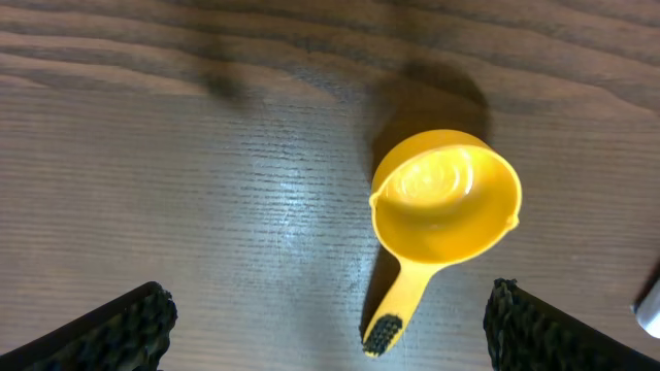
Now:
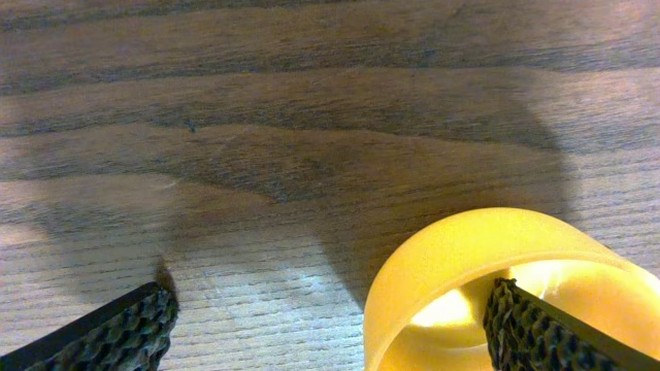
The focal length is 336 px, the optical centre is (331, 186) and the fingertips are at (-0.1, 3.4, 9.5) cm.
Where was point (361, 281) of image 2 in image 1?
[372, 160]
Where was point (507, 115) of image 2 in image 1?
[466, 82]
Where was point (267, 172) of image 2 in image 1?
[340, 83]
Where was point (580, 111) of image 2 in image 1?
[501, 88]
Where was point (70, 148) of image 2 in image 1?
[242, 47]
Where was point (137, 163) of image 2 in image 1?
[275, 63]
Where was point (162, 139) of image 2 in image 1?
[291, 53]
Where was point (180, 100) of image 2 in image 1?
[308, 34]
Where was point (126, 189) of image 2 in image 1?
[263, 75]
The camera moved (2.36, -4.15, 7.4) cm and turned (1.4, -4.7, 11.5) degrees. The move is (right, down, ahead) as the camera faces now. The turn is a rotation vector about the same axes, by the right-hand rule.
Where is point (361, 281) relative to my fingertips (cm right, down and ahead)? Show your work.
Same point in image 1: (372, 160)
Lens distortion: small
With the camera's turn undone = (372, 160) rotated by (-1.4, 4.7, -11.5) degrees = (395, 157)
Parallax in y = 157 - 281 = -124 px
Pixels from centre = 157 - 186 = -29 px
Depth = (focal length · move down - pixels from centre · move ahead) / parallax = (336 · (-4.15) - (-29) · 7.4) / (-124) = (-1394.4 - (-214.6)) / (-124) = -1179.8 / (-124) = 9.5 cm
Right of the camera = (x - centre x) · depth / focal length = (361 - 331) · 9.5 / 336 = 0.8 cm
Down from the camera = (y - centre y) · depth / focal length = (281 - 186) · 9.5 / 336 = 2.7 cm
From the fingertips = (right, down, depth) - fingertips = (0.8, 2.7, 9.5) - (-0.1, 3.4, 9.5) = (0.9, -0.7, 0.0) cm
Between the fingers? yes
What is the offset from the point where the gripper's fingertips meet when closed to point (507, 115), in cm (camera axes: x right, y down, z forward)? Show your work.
Same point in image 1: (466, 82)
Lens distortion: small
With the camera's turn undone = (466, 82) rotated by (-1.4, 4.7, -11.5) degrees = (474, 59)
Parallax in y = 59 - 115 = -56 px
Pixels from centre = 59 - 186 = -127 px
Depth = (focal length · move down - pixels from centre · move ahead) / parallax = (336 · (-4.15) - (-127) · 7.4) / (-56) = (-1394.4 - (-939.8)) / (-56) = -454.6 / (-56) = 8.1 cm
Right of the camera = (x - centre x) · depth / focal length = (507 - 331) · 8.1 / 336 = 4.2 cm
Down from the camera = (y - centre y) · depth / focal length = (115 - 186) · 8.1 / 336 = -1.7 cm
From the fingertips = (right, down, depth) - fingertips = (4.2, -1.7, 8.1) - (-0.1, 3.4, 9.5) = (4.3, -5.1, -1.4) cm
Between the fingers? no
